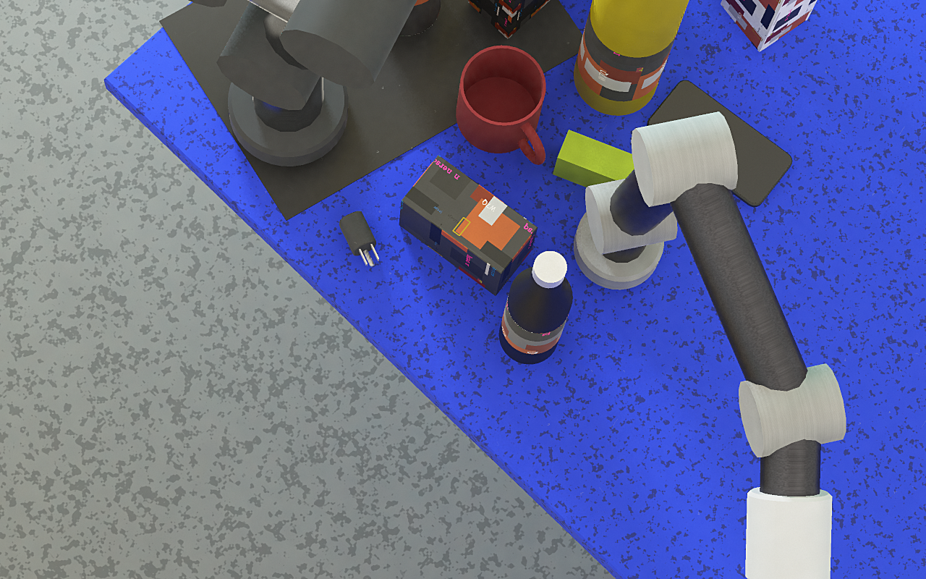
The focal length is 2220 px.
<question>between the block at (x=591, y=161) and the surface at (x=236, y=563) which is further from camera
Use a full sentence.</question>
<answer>Between the block at (x=591, y=161) and the surface at (x=236, y=563), the greater distance from the camera belongs to the surface at (x=236, y=563).</answer>
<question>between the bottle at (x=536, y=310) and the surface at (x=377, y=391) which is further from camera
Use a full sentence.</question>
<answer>Between the bottle at (x=536, y=310) and the surface at (x=377, y=391), the greater distance from the camera belongs to the surface at (x=377, y=391).</answer>
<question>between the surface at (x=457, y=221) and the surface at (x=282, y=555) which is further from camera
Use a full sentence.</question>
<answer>Between the surface at (x=457, y=221) and the surface at (x=282, y=555), the greater distance from the camera belongs to the surface at (x=282, y=555).</answer>
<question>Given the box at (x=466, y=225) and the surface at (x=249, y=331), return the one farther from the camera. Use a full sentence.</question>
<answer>Of the box at (x=466, y=225) and the surface at (x=249, y=331), the camera is farther from the surface at (x=249, y=331).</answer>
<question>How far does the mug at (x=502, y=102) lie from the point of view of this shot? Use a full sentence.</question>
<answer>From the lens, the mug at (x=502, y=102) is about 2.28 m away.</answer>
